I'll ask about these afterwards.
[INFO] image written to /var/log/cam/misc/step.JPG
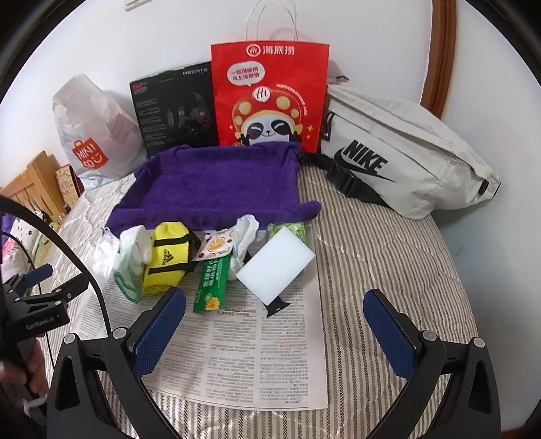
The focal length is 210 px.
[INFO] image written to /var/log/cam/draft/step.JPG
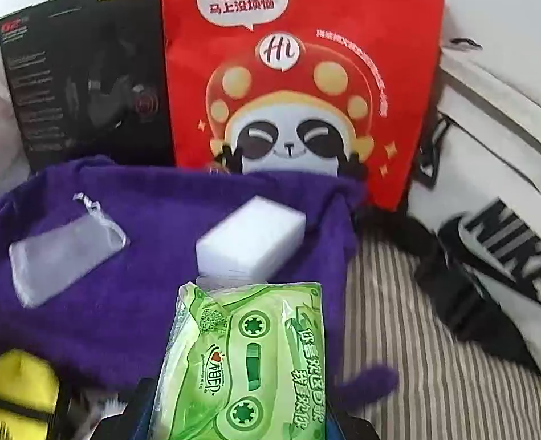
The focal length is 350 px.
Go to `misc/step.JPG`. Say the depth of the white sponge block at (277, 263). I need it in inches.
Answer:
About 9.1 inches.
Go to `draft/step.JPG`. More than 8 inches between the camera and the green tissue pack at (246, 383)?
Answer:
No.
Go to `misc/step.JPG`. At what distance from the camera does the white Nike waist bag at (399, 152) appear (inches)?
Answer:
About 11.7 inches.
